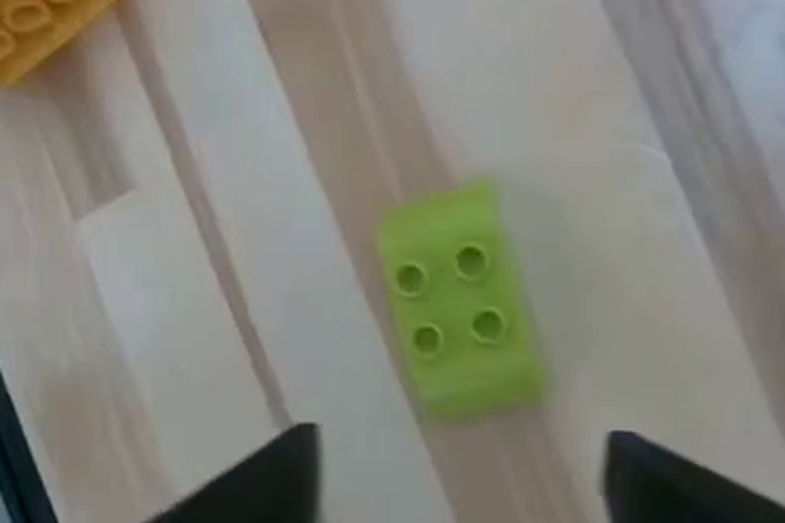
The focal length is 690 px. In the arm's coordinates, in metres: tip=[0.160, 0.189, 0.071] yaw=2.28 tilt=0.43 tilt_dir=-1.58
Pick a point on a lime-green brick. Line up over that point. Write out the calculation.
Lime-green brick: pixel (452, 279)
Spot straight below the gripper: (527, 390)
Gap right in the picture ≈ -0.018 m
Gap up in the picture ≈ 0.028 m
Picture right, in the arm's axes = (cos(yaw), sin(yaw)) = (cos(2.28), sin(2.28)) = (-0.651, 0.759)
Picture up, in the arm's axes = (-sin(yaw), cos(yaw)) = (-0.759, -0.651)
Move = gap right × picture right + gap up × picture up = -0.018 × (-0.651, 0.759) + 0.028 × (-0.759, -0.651) = (-0.010, -0.032) m
New position = tip + move = (0.160, 0.189) + (-0.010, -0.032) = (0.150, 0.157) m
Distance to move = √((-0.010)² + (-0.032)²) = 0.034 m
Lined up already (within 0.02 m)? 0.034 ≥ 0.02, so no
